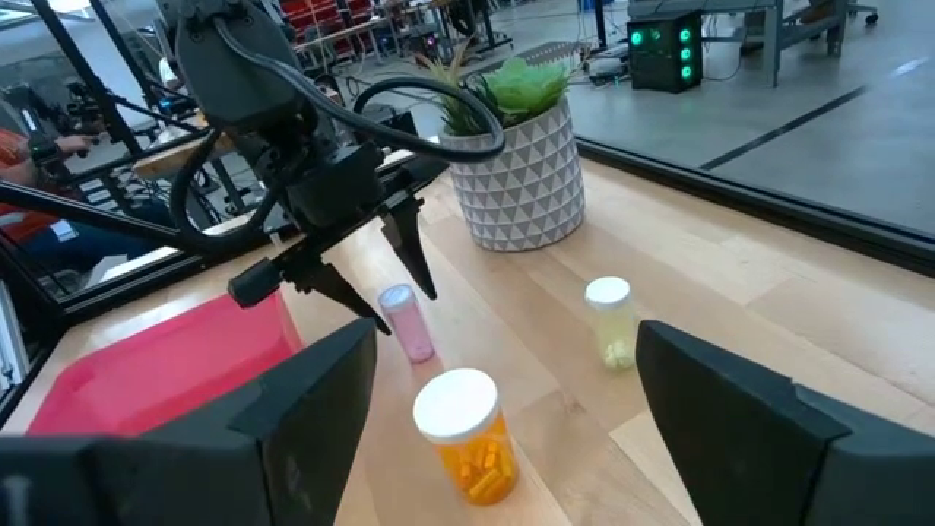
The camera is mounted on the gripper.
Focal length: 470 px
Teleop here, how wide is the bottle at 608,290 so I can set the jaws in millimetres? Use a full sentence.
To fit around the bottle at 608,290, the fingers should spread 25 mm.

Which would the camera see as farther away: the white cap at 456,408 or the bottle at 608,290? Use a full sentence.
From the camera's viewpoint, the farther of the white cap at 456,408 and the bottle at 608,290 is the bottle.

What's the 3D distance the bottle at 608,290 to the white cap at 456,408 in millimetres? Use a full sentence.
The estimated distance from the white cap at 456,408 to the bottle at 608,290 is 123 mm.

